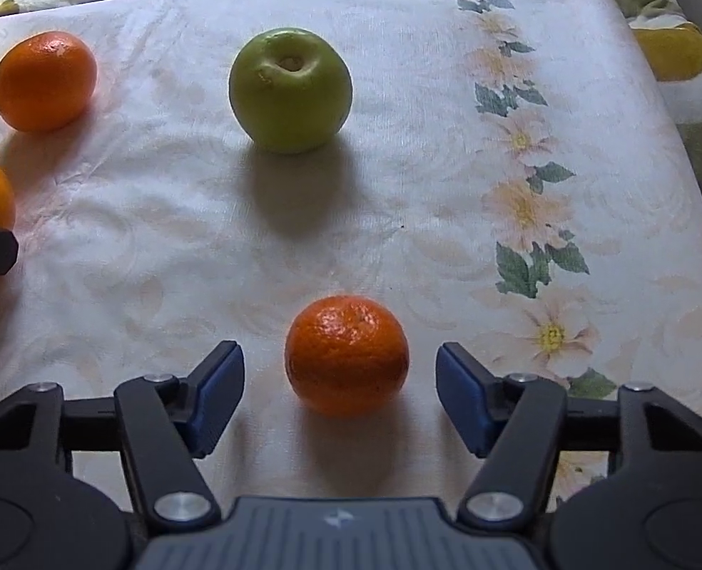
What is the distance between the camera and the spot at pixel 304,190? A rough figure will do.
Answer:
~21 centimetres
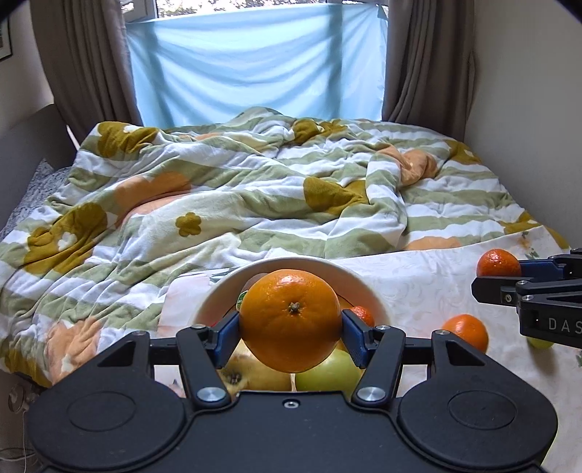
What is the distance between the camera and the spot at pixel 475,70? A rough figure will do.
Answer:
~82 centimetres
